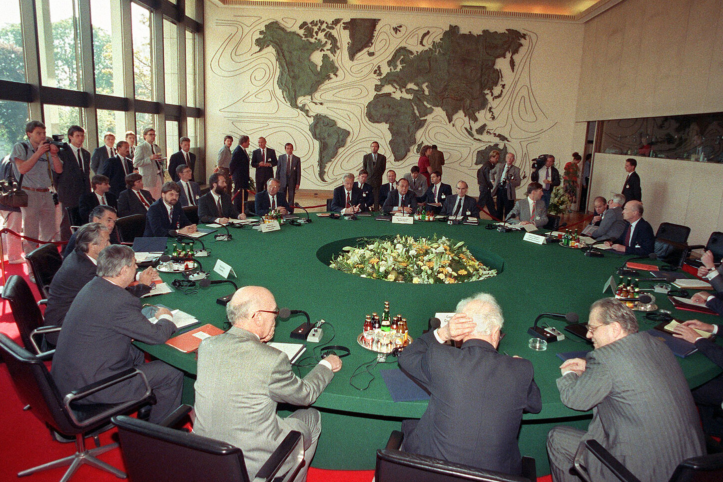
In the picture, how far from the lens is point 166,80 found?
11.8 meters

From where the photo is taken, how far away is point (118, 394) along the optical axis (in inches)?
103

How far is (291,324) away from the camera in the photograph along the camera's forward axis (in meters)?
3.15

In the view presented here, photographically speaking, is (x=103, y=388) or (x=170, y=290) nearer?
(x=103, y=388)

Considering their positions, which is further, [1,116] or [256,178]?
[256,178]

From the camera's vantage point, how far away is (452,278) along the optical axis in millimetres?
4492

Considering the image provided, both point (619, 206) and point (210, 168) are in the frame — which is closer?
point (619, 206)

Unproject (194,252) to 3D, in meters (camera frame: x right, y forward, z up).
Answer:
(-1.66, 4.60, -0.11)

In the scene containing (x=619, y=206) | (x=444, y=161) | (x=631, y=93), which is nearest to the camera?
(x=619, y=206)

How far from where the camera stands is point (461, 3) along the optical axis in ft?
39.6

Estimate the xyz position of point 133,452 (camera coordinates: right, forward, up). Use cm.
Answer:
(-88, 179, -81)

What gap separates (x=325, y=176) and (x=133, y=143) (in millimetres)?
5569

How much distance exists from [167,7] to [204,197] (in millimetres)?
7383

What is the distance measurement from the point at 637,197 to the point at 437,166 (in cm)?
495

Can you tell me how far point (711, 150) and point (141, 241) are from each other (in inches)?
359

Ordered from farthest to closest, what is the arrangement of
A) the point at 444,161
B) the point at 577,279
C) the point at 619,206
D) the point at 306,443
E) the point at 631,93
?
the point at 444,161, the point at 631,93, the point at 619,206, the point at 577,279, the point at 306,443

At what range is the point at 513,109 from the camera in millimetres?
12778

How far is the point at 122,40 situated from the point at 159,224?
20.1ft

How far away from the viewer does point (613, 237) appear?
19.0ft

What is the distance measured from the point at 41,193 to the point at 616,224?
25.4 feet

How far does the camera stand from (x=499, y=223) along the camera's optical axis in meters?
6.60

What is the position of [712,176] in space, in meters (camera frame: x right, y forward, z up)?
(6.09, 7.69, 1.11)

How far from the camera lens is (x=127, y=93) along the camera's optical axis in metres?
9.70
